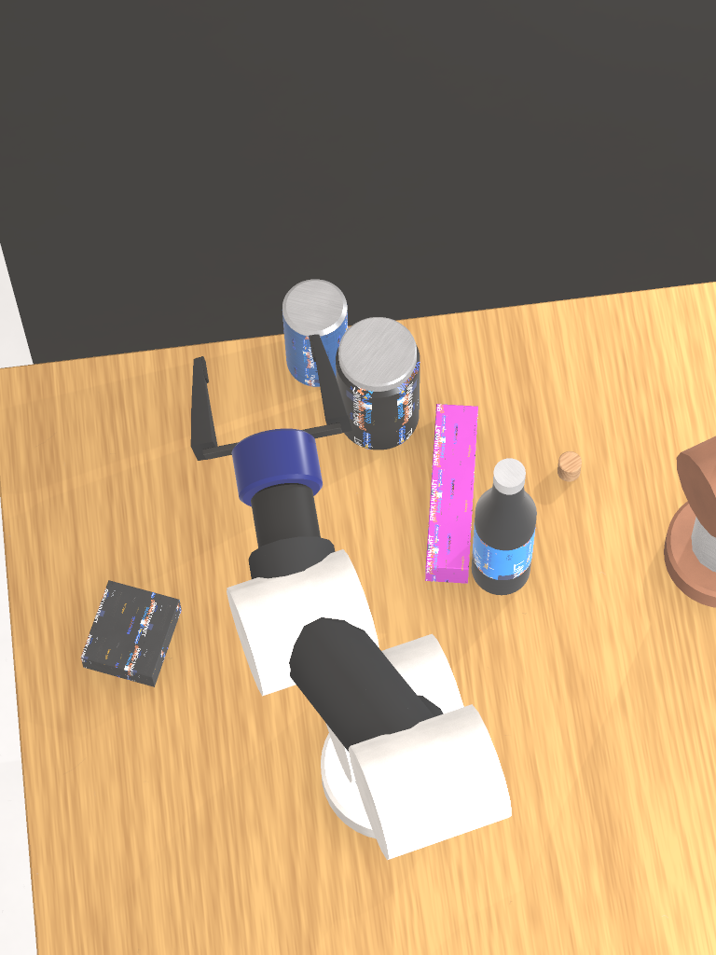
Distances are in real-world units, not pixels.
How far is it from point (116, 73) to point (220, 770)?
82.8 cm

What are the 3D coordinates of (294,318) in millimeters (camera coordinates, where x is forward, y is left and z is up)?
(2681, 65, 161)

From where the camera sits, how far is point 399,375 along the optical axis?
103.27 inches

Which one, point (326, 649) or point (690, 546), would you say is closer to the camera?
point (326, 649)

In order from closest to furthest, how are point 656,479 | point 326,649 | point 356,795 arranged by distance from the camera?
point 326,649, point 356,795, point 656,479

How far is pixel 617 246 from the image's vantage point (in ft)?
11.379

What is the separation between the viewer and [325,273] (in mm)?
3433

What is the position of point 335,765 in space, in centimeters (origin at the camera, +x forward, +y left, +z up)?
(257.3, 2.2, -27.9)

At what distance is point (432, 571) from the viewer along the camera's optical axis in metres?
2.665

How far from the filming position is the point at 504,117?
10.318 ft

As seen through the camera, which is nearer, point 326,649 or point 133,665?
point 326,649

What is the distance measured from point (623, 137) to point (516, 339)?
20.46 inches

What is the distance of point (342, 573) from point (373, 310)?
1.155m

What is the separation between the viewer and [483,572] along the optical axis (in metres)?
2.646

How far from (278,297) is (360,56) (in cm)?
55.0

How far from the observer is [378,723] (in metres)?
2.332

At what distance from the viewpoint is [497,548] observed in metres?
2.578
